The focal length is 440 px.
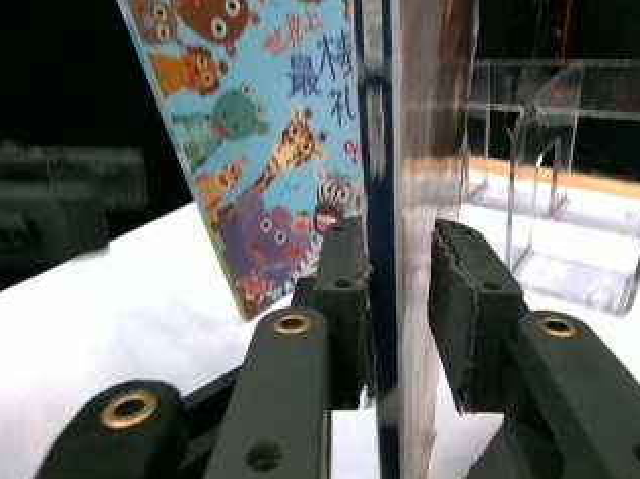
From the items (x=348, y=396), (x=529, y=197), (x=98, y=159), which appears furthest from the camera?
(x=529, y=197)

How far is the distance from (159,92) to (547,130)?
25.5 centimetres

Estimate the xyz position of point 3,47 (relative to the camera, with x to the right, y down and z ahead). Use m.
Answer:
(-0.451, -0.275, 0.676)

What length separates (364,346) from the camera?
0.077 m

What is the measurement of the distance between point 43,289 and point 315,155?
278 millimetres

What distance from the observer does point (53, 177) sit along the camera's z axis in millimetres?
199

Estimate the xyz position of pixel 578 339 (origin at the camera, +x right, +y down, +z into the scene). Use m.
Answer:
(0.040, 0.015, 0.064)

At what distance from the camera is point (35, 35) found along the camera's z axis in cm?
69.3

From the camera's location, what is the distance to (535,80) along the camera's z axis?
355 mm

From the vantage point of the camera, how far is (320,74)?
0.317m

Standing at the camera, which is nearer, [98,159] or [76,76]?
[98,159]

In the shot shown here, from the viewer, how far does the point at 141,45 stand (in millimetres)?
243

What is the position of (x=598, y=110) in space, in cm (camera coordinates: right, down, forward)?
(22.3, -10.3, 33.1)

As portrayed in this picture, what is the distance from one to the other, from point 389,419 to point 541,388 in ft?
0.123

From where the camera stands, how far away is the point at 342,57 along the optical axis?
1.070 feet

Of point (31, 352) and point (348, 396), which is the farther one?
point (31, 352)

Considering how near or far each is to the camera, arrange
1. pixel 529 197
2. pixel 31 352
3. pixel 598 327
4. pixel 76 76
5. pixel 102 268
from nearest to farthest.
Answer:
pixel 598 327 → pixel 529 197 → pixel 31 352 → pixel 102 268 → pixel 76 76

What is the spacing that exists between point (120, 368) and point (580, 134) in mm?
2011

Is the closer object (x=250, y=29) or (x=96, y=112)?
(x=250, y=29)

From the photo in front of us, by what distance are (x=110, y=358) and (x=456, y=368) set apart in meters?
0.295

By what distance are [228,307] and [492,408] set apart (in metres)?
0.285

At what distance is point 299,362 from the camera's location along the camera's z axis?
6.3cm

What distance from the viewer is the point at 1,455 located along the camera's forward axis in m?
0.265
